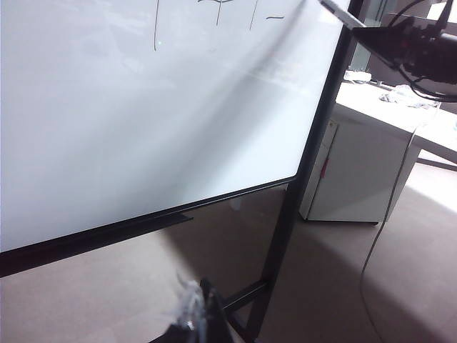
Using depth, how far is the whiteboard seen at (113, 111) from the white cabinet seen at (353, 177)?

1544 mm

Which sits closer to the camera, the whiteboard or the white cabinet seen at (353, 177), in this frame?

The whiteboard

